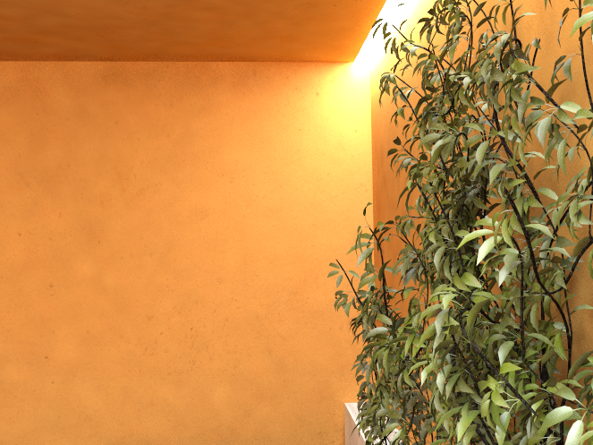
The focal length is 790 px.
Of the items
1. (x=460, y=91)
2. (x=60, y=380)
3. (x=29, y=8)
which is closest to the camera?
(x=460, y=91)

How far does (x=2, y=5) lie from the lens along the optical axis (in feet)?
15.1

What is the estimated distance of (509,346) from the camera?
1.71 meters

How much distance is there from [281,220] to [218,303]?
78 centimetres

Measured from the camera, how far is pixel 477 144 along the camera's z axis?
7.49ft

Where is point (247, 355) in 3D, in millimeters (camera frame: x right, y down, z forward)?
(-369, 1005, 5987)

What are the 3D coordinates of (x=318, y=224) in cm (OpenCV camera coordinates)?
(17, 1, 604)

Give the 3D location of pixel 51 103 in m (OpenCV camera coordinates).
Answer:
(-1.80, -0.87, 5.97)

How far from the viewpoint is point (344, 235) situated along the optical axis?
6.05 meters

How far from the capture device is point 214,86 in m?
6.03

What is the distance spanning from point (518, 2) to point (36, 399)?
4679 millimetres

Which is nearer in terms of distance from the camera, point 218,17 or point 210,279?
point 218,17

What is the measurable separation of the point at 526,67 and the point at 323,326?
4.54 m

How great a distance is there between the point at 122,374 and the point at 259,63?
2.55 m

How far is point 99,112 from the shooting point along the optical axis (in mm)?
5983

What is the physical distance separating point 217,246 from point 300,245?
2.05 feet

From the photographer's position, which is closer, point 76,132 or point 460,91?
point 460,91

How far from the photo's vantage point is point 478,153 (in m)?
1.99

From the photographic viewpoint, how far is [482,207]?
218 cm

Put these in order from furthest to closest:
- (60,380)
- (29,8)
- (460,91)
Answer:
(60,380) > (29,8) > (460,91)

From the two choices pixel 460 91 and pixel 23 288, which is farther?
pixel 23 288

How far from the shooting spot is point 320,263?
6032 mm

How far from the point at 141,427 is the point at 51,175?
6.48 feet
